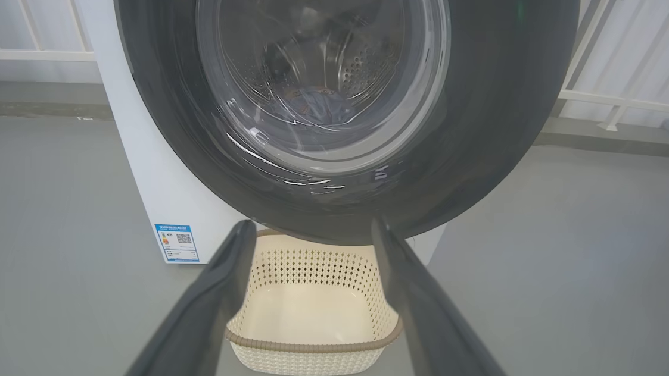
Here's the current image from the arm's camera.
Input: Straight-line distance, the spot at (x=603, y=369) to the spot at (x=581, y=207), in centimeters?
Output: around 61.0 centimeters
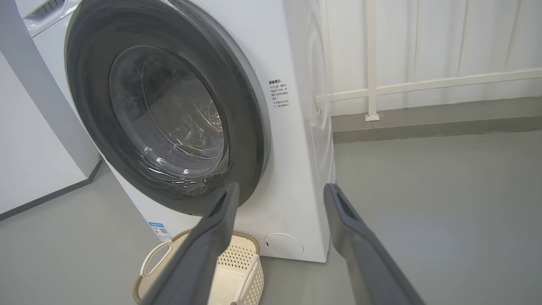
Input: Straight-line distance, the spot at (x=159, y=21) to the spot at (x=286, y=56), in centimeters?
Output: around 19.4 centimeters
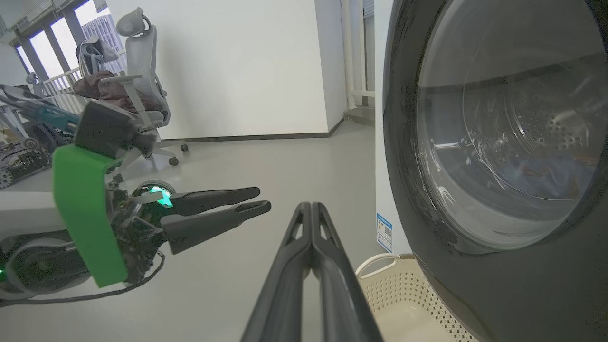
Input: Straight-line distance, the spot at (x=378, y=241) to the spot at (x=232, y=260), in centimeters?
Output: around 43.9 centimeters
